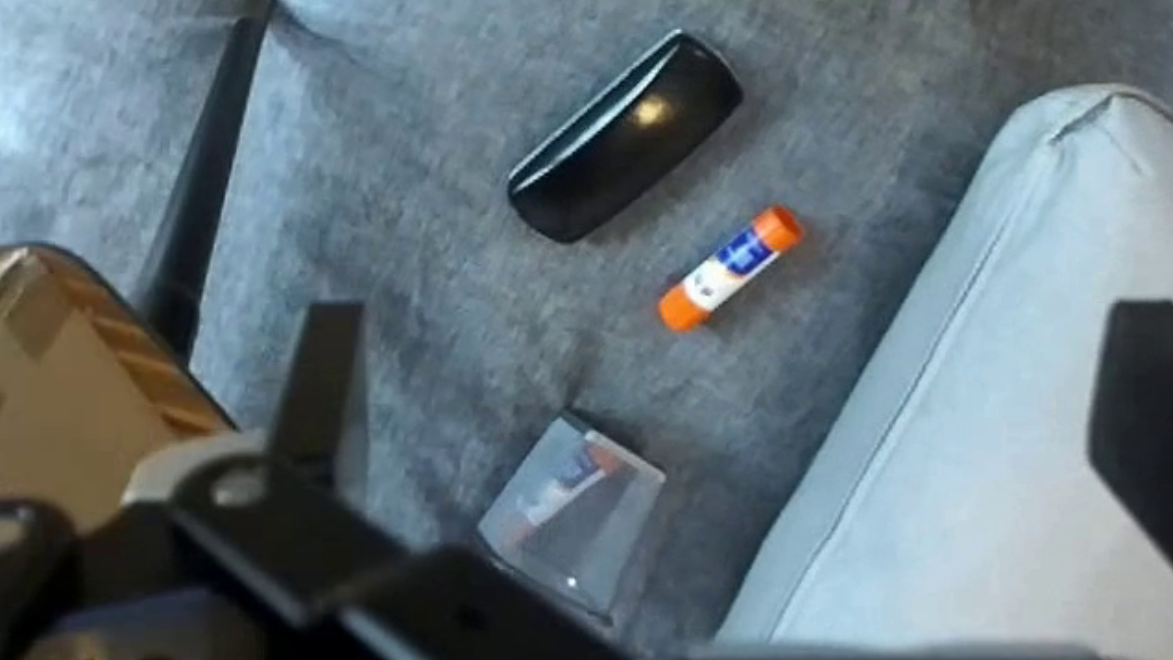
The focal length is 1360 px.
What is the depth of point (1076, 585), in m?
0.765
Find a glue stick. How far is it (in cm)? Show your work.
Location: (728, 268)
Edge pixels: (666, 322), (793, 215)
Size in the image = √((793 − 666)² + (322 − 215)²) = 166 px
True size ≈ 10.7 cm
Depth = focal length × true size ÷ size in the image = 1360 × 10.7 ÷ 166 = 87.7 cm
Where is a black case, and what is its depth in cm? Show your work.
Location: (627, 135)
Edge pixels: (528, 225), (720, 58)
Size in the image = √((720 − 528)² + (225 − 58)²) = 254 px
True size ≈ 15.5 cm
Depth = focal length × true size ÷ size in the image = 1360 × 15.5 ÷ 254 = 83.0 cm
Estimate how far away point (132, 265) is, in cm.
85.7
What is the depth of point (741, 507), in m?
0.937
